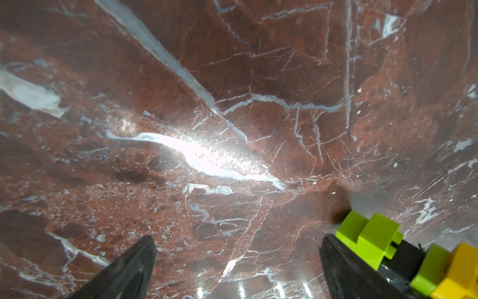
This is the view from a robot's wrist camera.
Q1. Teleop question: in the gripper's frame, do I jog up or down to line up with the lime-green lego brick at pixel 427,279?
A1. Down

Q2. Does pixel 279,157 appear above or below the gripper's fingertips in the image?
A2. Above

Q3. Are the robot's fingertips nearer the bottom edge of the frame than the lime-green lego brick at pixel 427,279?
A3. No

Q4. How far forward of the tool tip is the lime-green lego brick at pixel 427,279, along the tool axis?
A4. About 1.0 centimeters

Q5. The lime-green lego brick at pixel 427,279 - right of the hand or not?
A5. Yes

